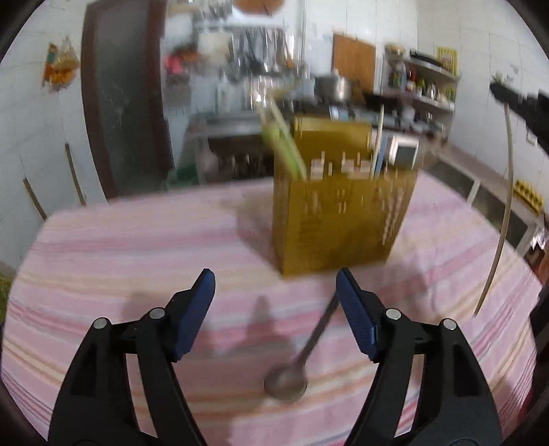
the spot at pixel (x=195, y=165) compared to the spot at pixel (x=382, y=189), nearer: The spot at pixel (x=382, y=189)
the spot at pixel (x=450, y=191) compared to the spot at pixel (x=383, y=331), nearer: The spot at pixel (x=383, y=331)
the spot at pixel (x=363, y=327) compared to the spot at pixel (x=131, y=67), nearer: The spot at pixel (x=363, y=327)
